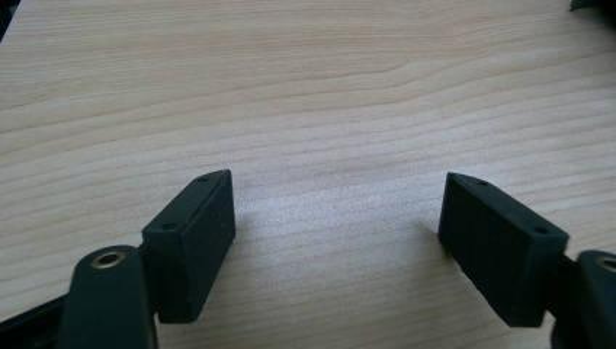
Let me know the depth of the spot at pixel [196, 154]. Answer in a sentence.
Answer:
The spot at pixel [196, 154] sits about 12.5 centimeters away.
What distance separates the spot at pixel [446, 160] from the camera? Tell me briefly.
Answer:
Estimated at 12.5 centimeters.
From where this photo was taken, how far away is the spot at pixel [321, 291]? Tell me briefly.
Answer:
10.2 centimeters, roughly.
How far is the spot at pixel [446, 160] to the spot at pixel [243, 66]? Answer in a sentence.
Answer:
The distance is about 9.9 centimeters.
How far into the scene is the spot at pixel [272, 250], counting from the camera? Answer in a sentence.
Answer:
It's 10.8 centimeters away.
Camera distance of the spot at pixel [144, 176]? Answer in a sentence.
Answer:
Its depth is about 12.0 centimeters.
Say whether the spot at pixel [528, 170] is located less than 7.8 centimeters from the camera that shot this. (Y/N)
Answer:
N
